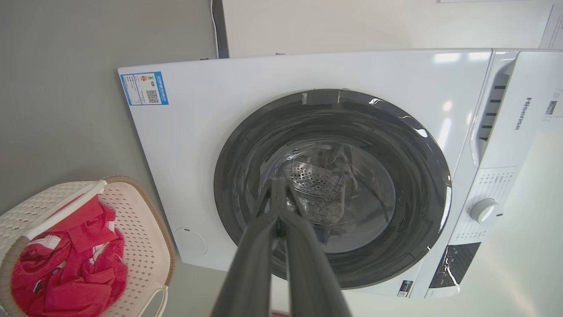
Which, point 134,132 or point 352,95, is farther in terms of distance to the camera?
point 134,132

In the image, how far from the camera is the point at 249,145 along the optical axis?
1.397ft

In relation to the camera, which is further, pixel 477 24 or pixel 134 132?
pixel 134 132

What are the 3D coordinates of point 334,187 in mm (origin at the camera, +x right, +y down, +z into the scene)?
(121, 45, 489)

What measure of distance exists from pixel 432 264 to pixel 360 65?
463 millimetres

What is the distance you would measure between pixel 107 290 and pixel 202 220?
238mm

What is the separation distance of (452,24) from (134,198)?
26.65 inches

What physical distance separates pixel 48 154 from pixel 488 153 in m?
0.75

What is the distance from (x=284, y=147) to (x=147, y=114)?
12.08 inches

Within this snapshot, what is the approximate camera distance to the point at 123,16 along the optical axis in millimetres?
467

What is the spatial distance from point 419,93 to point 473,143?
132 millimetres

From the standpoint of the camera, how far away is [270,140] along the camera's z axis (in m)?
0.42

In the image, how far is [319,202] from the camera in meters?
0.52

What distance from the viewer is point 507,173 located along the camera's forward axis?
0.36 m

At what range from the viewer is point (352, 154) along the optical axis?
42.5 centimetres

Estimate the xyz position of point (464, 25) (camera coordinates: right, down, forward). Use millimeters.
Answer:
(343, -266, 384)

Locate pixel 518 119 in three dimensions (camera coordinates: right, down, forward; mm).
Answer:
(373, -76, 320)

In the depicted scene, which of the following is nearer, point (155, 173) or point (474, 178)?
point (474, 178)

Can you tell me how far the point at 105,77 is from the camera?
1.460 feet

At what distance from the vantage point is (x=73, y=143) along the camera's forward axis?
1.267 feet

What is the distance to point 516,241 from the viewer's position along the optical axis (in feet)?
1.47
